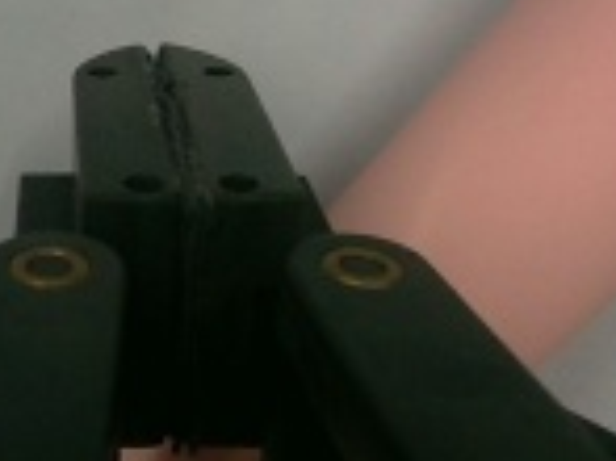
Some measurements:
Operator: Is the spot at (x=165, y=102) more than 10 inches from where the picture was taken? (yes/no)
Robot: no
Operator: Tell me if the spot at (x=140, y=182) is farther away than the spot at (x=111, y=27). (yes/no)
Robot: no
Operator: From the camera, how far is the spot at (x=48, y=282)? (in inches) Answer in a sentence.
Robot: In this image, the depth of the spot at (x=48, y=282) is roughly 2.8 inches.
